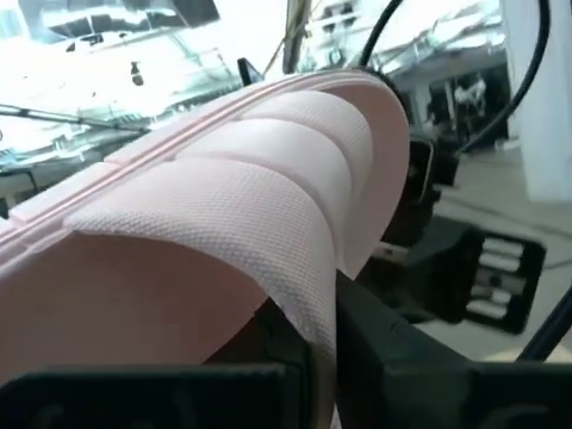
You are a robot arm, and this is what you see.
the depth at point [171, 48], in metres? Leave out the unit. 3.65
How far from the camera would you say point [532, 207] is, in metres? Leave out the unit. 3.51
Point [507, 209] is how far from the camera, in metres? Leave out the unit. 3.59
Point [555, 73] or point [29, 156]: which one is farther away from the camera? point [29, 156]
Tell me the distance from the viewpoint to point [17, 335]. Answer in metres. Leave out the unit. 0.09
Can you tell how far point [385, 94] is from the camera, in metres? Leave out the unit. 0.14
